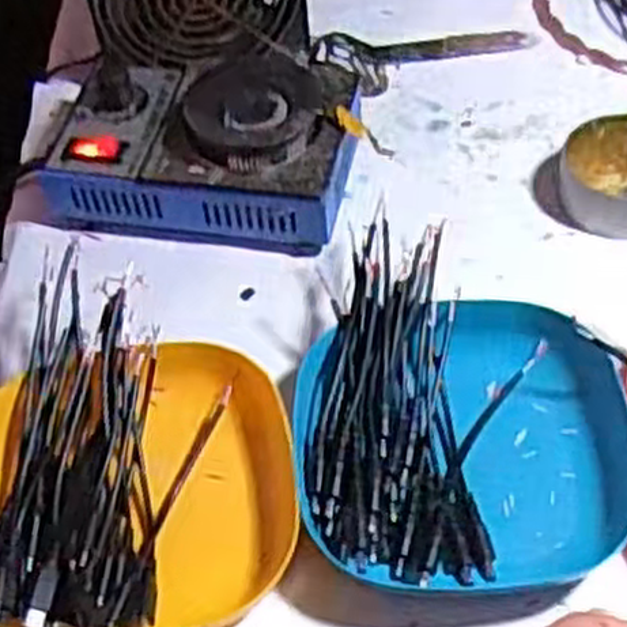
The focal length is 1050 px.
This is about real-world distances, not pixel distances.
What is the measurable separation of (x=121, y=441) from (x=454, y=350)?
0.503 feet

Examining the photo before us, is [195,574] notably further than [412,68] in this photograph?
No

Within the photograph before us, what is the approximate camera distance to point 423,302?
47.3cm

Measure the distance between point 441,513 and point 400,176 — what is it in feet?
0.685

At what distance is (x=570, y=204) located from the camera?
54.3 centimetres

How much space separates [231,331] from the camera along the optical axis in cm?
51.0

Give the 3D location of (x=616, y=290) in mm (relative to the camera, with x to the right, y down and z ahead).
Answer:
(147, -11, 510)

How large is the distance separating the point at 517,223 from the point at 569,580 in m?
0.203

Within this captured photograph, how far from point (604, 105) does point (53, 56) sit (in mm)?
334

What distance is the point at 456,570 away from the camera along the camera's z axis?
1.356ft

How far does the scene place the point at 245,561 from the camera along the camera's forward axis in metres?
0.430

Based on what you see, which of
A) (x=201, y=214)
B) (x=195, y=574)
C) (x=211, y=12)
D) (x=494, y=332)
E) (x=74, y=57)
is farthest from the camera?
(x=74, y=57)

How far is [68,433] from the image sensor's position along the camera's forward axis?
453 millimetres

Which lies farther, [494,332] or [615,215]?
[615,215]

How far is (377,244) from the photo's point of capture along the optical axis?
1.605ft

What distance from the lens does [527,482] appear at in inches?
17.32

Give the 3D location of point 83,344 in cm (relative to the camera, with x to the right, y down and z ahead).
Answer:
(-10.3, 1.4, 47.2)

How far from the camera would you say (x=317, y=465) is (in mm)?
432

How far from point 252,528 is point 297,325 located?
114 millimetres

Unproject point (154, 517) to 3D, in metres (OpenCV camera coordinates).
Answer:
(-0.068, 0.087, 0.439)

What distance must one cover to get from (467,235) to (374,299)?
0.306ft

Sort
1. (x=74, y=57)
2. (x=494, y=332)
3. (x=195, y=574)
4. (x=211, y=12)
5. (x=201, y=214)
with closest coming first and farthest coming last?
(x=195, y=574)
(x=494, y=332)
(x=201, y=214)
(x=211, y=12)
(x=74, y=57)
